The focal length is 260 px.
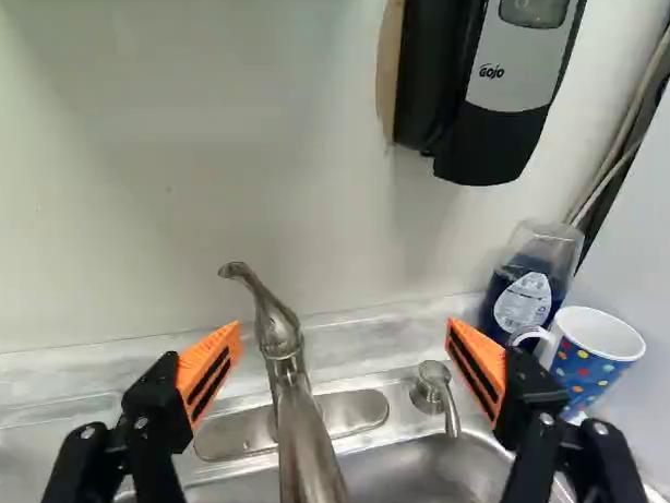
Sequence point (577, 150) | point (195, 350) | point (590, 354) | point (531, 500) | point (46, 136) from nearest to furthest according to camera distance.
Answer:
point (531, 500) < point (195, 350) < point (46, 136) < point (590, 354) < point (577, 150)

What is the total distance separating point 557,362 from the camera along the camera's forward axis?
305 millimetres

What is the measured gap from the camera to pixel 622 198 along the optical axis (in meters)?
0.300

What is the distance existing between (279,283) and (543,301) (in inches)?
14.09

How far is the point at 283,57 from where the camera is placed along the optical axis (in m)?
0.245

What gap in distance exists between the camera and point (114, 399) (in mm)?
359

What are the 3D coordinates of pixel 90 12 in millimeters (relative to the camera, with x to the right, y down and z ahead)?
(-193, -188, 206)

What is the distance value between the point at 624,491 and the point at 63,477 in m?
0.183

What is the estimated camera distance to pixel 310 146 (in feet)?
0.939

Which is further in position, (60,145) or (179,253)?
(179,253)

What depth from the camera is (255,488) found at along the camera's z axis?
1.016 feet

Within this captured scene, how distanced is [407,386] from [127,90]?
1.590 feet

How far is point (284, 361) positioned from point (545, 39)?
342 mm

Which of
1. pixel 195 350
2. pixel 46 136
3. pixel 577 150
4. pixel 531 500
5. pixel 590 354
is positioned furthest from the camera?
pixel 577 150

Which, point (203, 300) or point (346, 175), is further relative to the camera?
point (203, 300)

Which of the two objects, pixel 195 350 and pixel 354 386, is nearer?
pixel 195 350

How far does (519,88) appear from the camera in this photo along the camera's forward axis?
0.199m

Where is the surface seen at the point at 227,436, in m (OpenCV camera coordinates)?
(-0.141, 0.244, 0.330)

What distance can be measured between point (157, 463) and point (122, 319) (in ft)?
1.119

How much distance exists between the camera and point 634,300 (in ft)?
0.950

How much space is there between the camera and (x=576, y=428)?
9.8cm

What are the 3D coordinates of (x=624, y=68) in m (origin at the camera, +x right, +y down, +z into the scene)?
(0.336, -0.213, 0.288)

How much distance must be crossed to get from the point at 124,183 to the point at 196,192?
66mm
